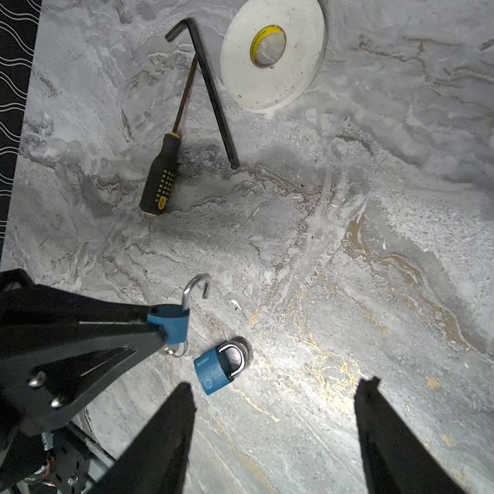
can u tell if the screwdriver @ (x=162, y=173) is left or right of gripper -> Left
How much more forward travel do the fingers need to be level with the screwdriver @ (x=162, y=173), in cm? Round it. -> 26cm
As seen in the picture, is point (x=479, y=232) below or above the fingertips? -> Above
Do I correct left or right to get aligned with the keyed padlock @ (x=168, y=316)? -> Left
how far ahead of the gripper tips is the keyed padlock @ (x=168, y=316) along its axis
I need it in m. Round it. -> 0.07m
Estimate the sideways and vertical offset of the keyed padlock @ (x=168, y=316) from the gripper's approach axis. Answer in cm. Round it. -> Left: 6cm and down: 3cm
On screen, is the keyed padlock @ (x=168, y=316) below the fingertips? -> No
